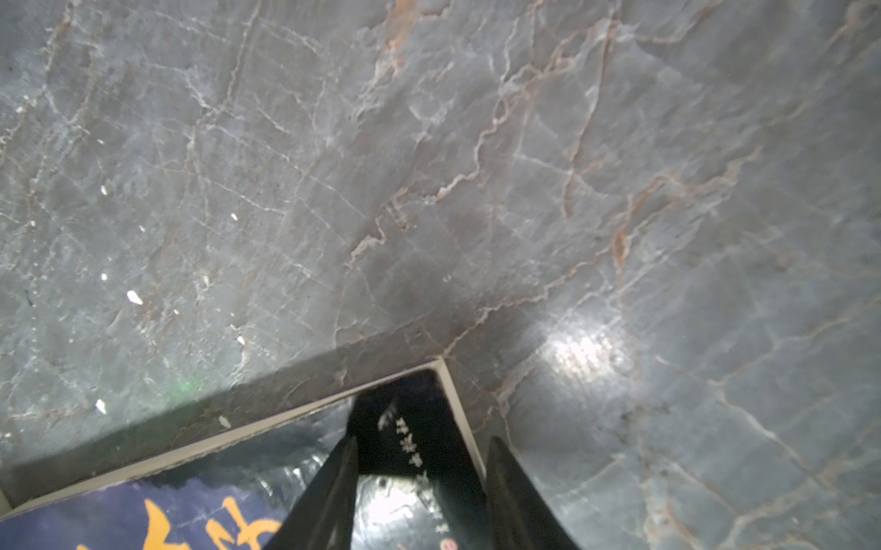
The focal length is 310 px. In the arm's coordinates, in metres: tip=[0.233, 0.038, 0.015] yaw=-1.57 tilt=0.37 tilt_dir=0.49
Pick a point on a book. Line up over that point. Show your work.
Book: pixel (212, 495)
Spot straight below the gripper: (431, 430)
Offset right in the picture ≈ -0.085 m
Offset up in the picture ≈ -0.033 m
Picture right, in the arm's axes = (cos(yaw), sin(yaw)) = (cos(-1.57), sin(-1.57)) = (0.001, -1.000)
Picture up, in the arm's axes = (-sin(yaw), cos(yaw)) = (1.000, 0.001)
Move = offset right * picture right + offset up * picture up = -0.085 * (0.001, -1.000) + (-0.033) * (1.000, 0.001) = (-0.033, 0.085) m
New position = tip + move = (0.233, 0.038) + (-0.033, 0.085) = (0.200, 0.123) m
Length of the move = sqrt((-0.033)^2 + 0.085^2) = 0.091 m
Lined up before the move (within 0.02 m)? 0.091 >= 0.02, so no
